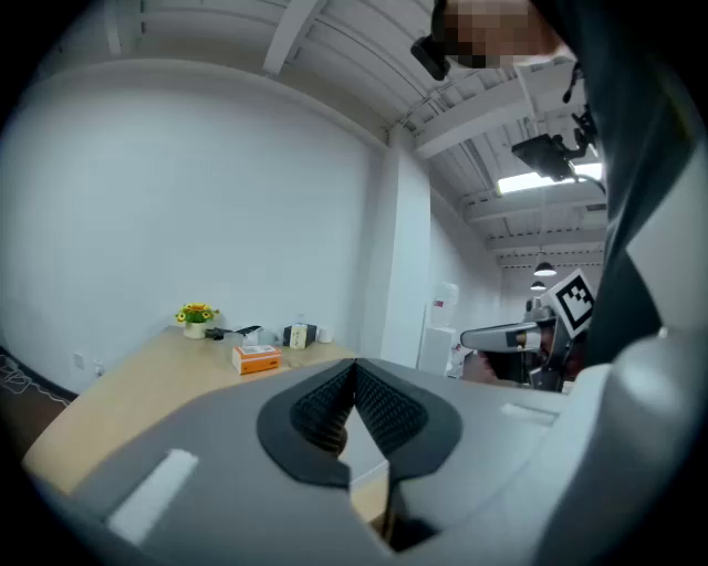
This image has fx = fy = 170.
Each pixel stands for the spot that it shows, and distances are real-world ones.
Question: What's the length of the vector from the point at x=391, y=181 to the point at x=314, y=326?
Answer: about 141.0 centimetres

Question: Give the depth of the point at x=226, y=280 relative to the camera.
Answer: about 80.6 centimetres

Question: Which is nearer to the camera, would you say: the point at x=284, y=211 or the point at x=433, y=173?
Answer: the point at x=284, y=211

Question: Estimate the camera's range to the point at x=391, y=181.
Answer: about 140.7 centimetres

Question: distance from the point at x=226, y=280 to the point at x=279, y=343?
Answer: about 47.0 centimetres

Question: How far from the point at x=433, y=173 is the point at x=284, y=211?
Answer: about 224.5 centimetres

